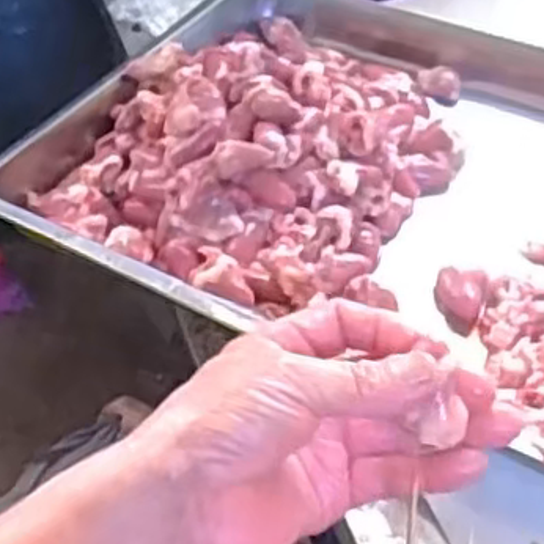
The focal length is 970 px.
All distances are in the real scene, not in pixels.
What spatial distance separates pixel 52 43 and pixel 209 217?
27.33 inches

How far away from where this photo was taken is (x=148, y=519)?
0.327 metres

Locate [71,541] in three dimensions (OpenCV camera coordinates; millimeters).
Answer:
(-67, 90, 321)

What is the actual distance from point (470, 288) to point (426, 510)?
13.3cm

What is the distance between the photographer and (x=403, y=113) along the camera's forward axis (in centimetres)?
61.2

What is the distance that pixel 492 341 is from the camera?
0.500 metres

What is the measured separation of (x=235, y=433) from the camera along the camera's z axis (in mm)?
330

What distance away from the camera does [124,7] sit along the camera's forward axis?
71.8 centimetres

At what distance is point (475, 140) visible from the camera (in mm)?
644

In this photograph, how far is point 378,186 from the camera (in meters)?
0.556

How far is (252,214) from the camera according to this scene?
1.690ft

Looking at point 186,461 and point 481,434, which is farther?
point 481,434

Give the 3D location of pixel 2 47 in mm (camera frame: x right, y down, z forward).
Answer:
(-308, -256, 1082)

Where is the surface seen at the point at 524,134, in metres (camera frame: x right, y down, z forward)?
(0.164, -0.090, 0.643)

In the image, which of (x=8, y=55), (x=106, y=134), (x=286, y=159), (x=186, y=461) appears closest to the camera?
(x=186, y=461)

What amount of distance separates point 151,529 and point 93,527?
2.0 centimetres

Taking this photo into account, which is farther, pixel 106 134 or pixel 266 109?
pixel 106 134

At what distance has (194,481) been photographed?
1.087 ft

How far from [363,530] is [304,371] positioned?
0.106 meters

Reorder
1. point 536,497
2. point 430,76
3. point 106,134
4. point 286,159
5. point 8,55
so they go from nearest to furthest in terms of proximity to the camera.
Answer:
point 536,497, point 286,159, point 106,134, point 430,76, point 8,55

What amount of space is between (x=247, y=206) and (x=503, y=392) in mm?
160

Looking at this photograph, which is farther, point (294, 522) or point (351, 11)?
point (351, 11)

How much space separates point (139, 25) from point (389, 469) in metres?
0.449
